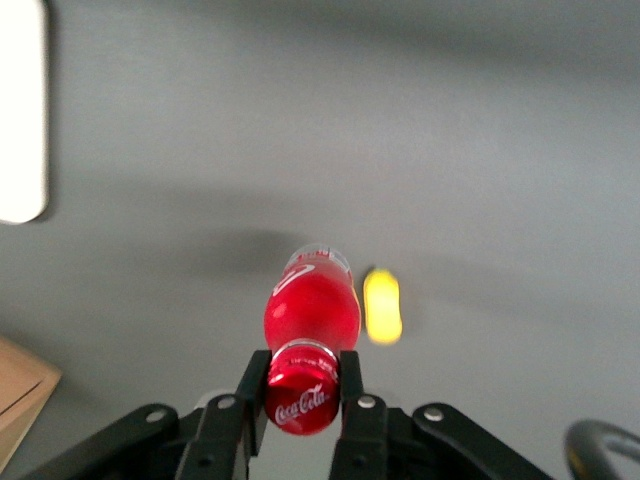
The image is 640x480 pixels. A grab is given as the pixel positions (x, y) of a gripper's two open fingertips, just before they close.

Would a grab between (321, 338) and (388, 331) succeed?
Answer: No

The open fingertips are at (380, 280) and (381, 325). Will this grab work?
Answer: No

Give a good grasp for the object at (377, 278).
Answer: [[355, 304], [406, 301]]

